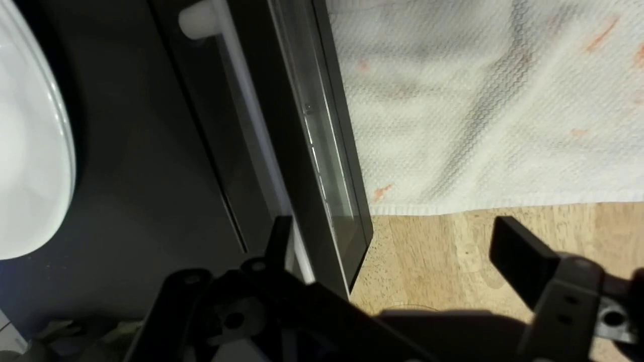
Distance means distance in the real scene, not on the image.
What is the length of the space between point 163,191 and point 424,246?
294 millimetres

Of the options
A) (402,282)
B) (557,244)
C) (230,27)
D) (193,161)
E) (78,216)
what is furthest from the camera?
(402,282)

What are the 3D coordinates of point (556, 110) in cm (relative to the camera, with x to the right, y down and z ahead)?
(19.1, -6.0, 30.4)

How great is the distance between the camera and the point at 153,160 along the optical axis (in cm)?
16.4

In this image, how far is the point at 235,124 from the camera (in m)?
0.162

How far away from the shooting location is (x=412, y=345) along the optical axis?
0.075 meters

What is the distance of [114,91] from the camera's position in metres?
0.152

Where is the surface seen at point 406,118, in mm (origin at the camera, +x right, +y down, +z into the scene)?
(74, -58, 332)

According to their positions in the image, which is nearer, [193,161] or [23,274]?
[193,161]

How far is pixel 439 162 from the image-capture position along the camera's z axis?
343mm

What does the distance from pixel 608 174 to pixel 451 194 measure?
0.129 metres

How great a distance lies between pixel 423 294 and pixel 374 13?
30.2 cm

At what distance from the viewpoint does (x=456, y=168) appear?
342mm

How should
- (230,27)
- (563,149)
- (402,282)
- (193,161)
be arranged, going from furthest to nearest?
(402,282), (563,149), (193,161), (230,27)

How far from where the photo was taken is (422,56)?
30.5cm

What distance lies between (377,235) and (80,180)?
0.947 ft

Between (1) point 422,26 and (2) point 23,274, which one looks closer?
(2) point 23,274

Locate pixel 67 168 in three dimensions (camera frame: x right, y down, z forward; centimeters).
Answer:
(-10.8, -0.6, 15.5)

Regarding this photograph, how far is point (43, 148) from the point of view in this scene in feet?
0.514

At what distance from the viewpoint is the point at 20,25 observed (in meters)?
0.129

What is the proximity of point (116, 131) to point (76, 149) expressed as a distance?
1.03 inches

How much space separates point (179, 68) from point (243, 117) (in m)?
0.032

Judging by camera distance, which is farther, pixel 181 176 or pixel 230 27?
pixel 181 176
